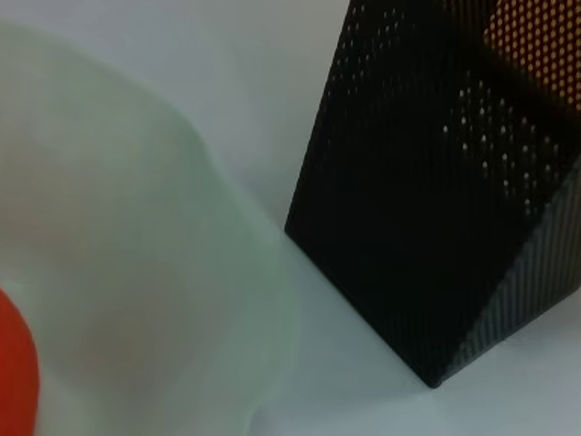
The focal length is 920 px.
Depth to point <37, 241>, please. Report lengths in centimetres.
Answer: About 27.5 cm from the camera.
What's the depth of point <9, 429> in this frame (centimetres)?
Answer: It's roughly 21.9 cm from the lens.
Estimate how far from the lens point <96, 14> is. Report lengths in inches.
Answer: Looks like 14.4 in.
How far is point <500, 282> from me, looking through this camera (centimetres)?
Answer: 23.6 cm, roughly.
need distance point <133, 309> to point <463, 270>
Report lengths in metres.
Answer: About 0.092 m, straight-line.
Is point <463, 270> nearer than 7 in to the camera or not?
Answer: No
